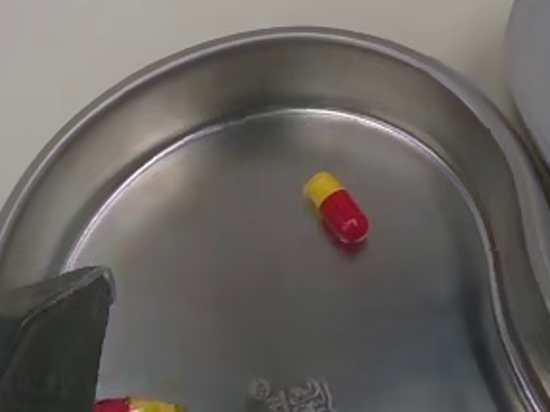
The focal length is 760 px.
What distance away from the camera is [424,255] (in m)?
0.156

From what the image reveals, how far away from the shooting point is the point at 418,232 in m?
0.158

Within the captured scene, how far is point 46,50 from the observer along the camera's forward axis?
205mm

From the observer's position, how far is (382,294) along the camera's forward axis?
0.155m

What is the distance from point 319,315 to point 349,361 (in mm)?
12

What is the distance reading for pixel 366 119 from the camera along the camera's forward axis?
168mm

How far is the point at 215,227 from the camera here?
0.162 m

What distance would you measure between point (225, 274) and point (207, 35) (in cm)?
7.2

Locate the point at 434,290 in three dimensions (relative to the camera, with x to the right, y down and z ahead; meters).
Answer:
(0.033, 0.017, 0.153)

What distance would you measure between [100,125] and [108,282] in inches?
2.69

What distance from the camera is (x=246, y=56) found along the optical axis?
16.7 cm

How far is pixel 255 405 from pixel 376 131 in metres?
0.064

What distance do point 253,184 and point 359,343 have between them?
4.1cm

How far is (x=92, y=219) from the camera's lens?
0.167 m

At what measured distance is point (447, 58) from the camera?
185 mm

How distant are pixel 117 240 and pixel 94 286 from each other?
0.064 m

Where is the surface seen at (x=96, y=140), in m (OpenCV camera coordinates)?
(-0.038, -0.014, 0.166)

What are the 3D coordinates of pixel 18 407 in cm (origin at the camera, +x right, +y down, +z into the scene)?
(-2.3, 1.8, 6.9)
